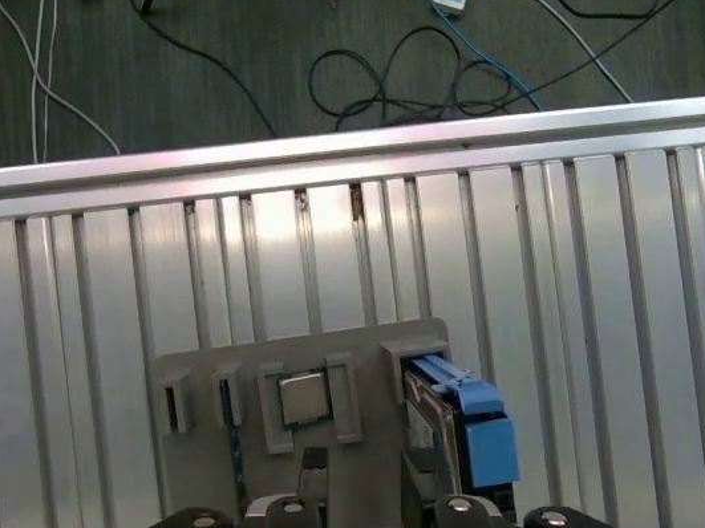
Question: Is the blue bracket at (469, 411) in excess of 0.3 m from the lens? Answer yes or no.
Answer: no

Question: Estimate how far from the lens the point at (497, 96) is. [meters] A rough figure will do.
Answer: about 1.27 m

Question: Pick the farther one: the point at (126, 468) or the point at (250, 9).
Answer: the point at (250, 9)

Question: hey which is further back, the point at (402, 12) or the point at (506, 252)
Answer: the point at (402, 12)

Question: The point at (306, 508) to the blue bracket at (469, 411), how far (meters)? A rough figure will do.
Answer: about 0.12 m

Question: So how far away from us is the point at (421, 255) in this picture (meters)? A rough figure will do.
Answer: about 0.39 m

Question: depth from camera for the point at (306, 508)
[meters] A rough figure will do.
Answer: about 0.11 m

